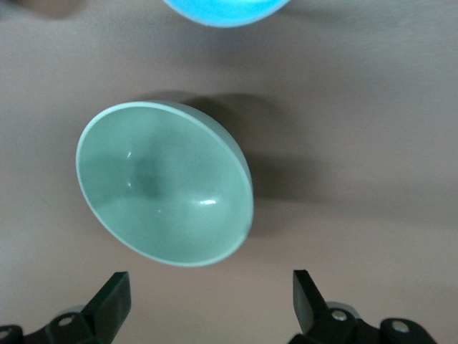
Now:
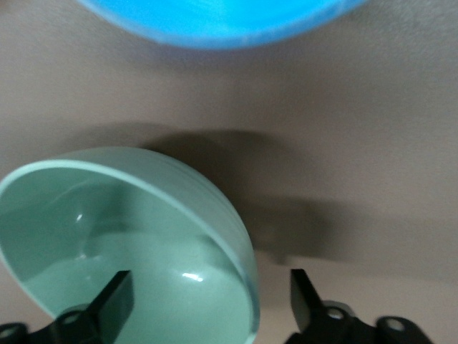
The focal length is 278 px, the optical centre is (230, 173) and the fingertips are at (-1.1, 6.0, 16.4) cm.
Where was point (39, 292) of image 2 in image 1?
[103, 215]
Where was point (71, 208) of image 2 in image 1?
[125, 146]
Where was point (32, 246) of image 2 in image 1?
[99, 183]
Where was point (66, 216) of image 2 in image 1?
[121, 154]
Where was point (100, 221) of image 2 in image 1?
[144, 157]
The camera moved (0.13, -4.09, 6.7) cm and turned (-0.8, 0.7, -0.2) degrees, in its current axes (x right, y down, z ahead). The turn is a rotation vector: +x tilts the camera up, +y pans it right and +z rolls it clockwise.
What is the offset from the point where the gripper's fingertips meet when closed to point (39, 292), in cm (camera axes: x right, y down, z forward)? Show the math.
Match in image 1: (103, 215)
Lens distortion: small
With the camera's turn undone = (103, 215) rotated by (0.8, -0.7, 0.2) degrees = (99, 211)
Shift in y = 211 - 292 = -81 px
Pixels from centre = 211 - 173 = 38 px
Depth = (focal length * move down - pixels from centre * move ahead) / shift = (278 * (-4.09) - 38 * 6.7) / (-81) = (-1137.02 - 254.6) / (-81) = -1391.62 / (-81) = 17.2 cm
Right of the camera ~ -12.0 cm
Down from the camera ~ 7.5 cm
Offset = (right, down, depth) - fingertips = (-12.0, 7.5, 17.2) - (-1.1, 6.0, 16.4) = (-10.9, 1.5, 0.8) cm
Is that point where the fingertips would close? no
